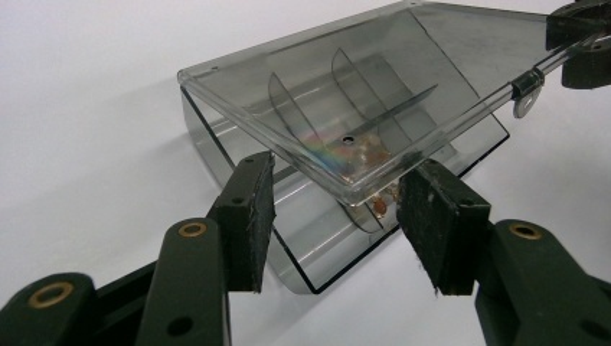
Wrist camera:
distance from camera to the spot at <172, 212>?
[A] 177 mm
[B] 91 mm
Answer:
[A]
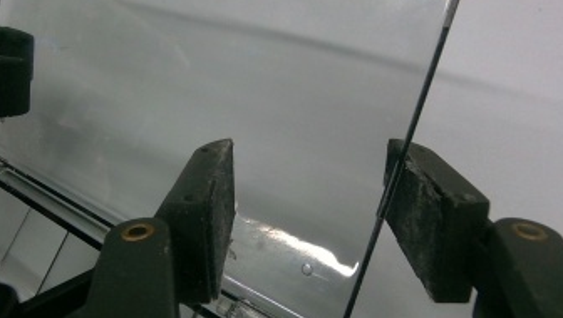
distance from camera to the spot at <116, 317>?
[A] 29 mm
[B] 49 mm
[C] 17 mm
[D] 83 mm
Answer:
[B]
